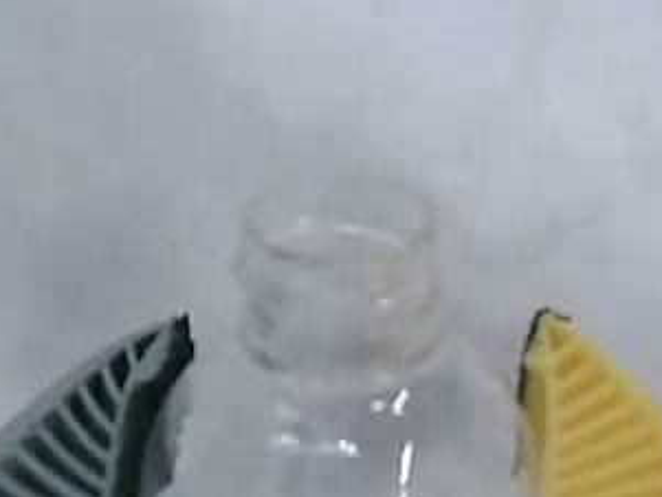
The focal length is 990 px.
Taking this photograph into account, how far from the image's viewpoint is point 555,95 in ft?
0.439

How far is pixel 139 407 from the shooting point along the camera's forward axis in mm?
112

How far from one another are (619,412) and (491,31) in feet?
0.169

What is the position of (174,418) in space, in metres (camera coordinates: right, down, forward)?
(-0.018, 0.019, 0.114)

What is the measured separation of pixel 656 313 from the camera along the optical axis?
5.57 inches

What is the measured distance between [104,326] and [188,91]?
36 mm

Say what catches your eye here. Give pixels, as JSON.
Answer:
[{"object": "bottle", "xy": [337, 328]}]

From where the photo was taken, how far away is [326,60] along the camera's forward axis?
0.133m

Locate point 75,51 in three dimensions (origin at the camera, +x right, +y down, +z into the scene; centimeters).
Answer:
(-3.5, -2.7, 13.2)

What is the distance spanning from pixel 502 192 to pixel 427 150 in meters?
0.012

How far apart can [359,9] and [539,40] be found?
0.024 metres

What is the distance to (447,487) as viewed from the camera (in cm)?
10.7

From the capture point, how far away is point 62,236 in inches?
5.48

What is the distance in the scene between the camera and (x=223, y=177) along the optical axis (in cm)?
13.7

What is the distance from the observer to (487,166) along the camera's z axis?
136mm
